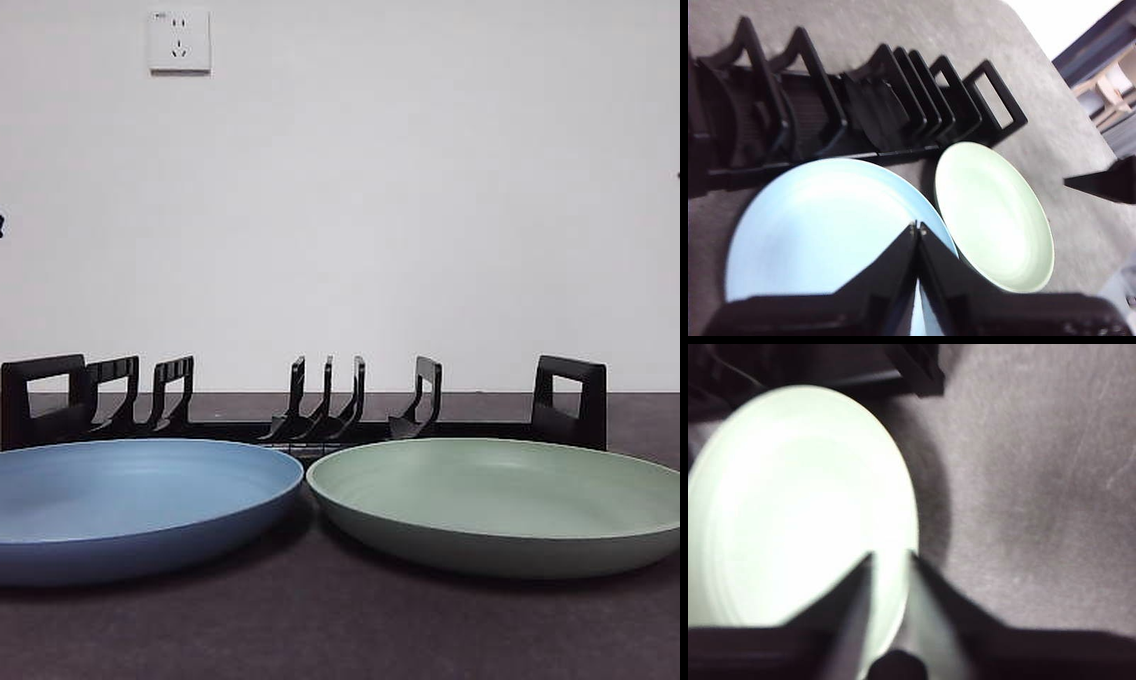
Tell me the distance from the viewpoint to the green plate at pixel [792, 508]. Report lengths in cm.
Roughly 24.1 cm.
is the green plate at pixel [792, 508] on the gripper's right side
Nope.
